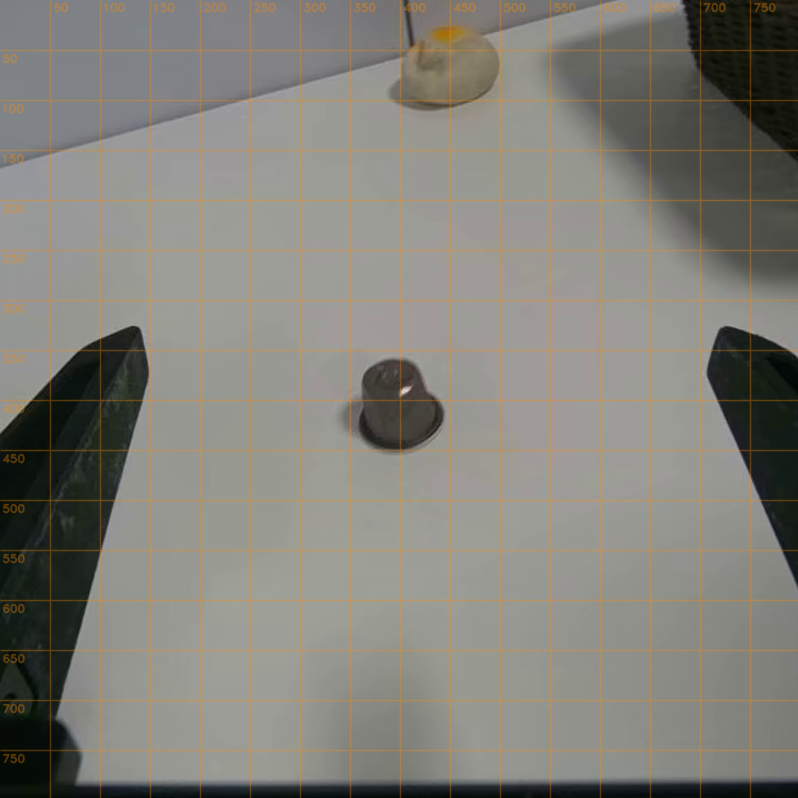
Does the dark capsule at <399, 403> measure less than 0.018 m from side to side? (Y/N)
N
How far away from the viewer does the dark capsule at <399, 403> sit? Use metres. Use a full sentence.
The distance between the lens and the dark capsule at <399, 403> is 0.309 m.
